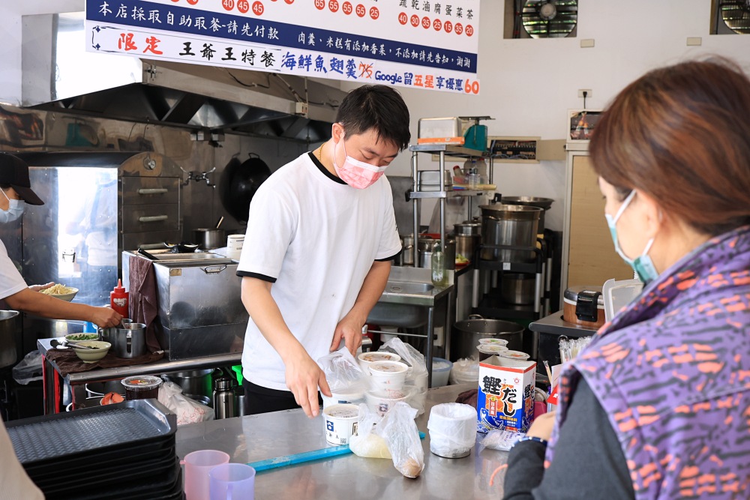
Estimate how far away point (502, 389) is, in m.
1.70
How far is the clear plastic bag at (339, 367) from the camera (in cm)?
183.0
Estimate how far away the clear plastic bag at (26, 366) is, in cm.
377.5
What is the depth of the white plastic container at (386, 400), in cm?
173.3
